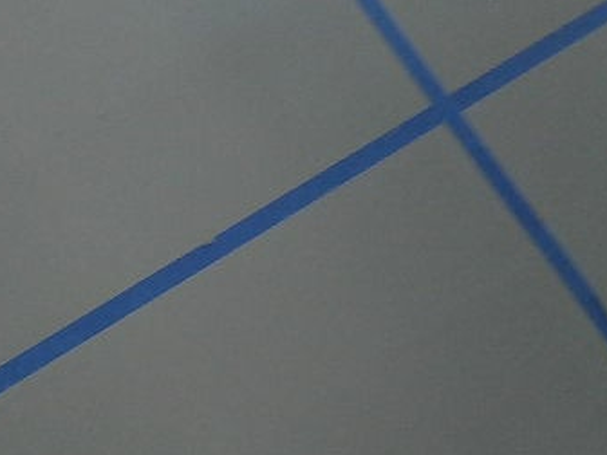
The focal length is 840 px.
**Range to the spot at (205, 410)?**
Roughly 0.356 meters.

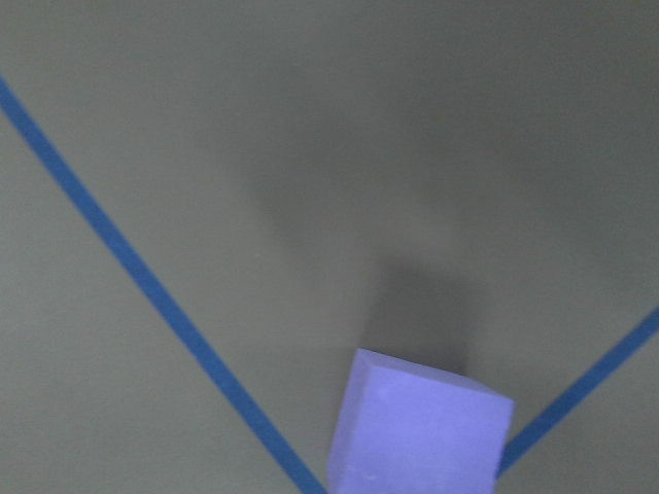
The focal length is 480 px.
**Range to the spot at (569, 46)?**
Roughly 0.263 meters.

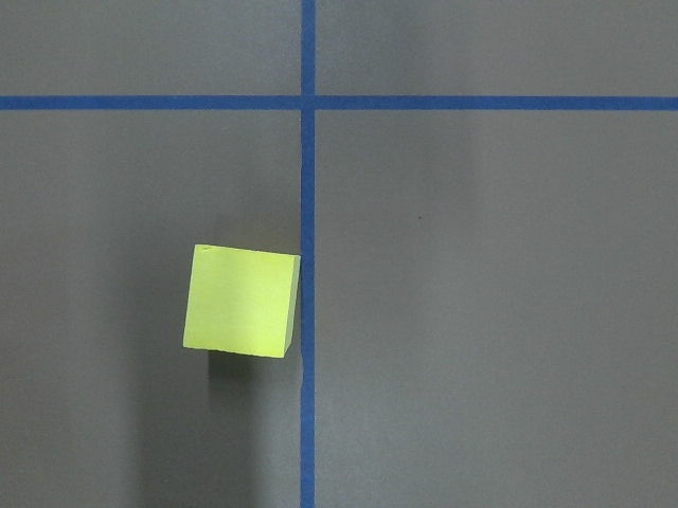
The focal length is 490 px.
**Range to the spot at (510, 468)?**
Roughly 0.354 meters.

